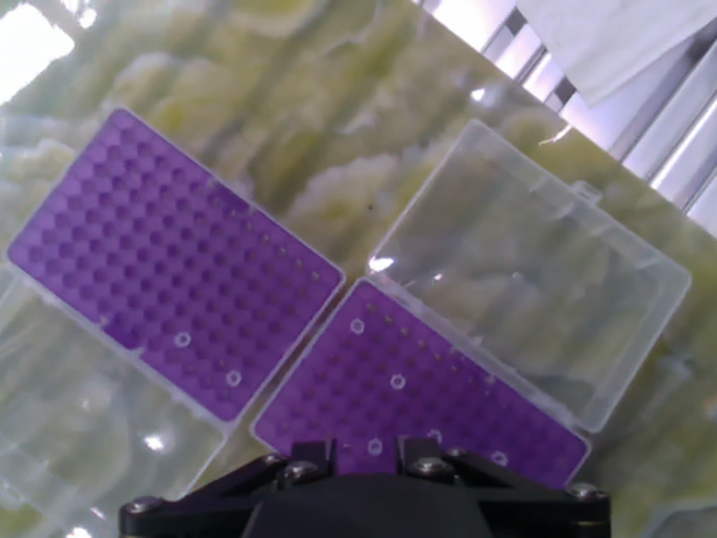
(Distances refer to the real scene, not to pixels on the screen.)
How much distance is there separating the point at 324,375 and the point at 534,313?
11.2 cm

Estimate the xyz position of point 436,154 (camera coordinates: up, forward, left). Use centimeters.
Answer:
(5.6, 33.1, -3.9)

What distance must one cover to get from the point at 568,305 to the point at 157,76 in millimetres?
230

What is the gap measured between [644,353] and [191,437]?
22.5 centimetres

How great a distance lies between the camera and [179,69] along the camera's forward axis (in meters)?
0.333

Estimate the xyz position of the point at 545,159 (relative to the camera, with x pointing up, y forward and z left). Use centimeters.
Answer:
(5.4, 33.1, -9.3)

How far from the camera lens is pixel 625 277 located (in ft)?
1.079

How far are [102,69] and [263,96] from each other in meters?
0.079

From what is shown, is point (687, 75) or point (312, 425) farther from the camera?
point (687, 75)

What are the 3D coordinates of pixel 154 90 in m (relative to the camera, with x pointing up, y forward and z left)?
(0.087, 0.333, 0.099)

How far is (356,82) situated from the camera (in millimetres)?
332

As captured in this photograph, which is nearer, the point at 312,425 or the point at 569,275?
the point at 312,425

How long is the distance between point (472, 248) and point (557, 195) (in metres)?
0.050

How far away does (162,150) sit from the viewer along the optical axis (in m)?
0.290

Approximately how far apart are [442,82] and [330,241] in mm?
96

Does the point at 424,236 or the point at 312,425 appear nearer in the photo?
the point at 312,425

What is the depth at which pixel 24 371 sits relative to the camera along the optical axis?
1.094 feet

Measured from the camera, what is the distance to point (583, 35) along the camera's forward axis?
33.1 centimetres

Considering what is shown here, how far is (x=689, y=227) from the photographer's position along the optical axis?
1.084 feet

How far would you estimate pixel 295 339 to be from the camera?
0.288 m

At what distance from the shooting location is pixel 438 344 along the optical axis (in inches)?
11.26
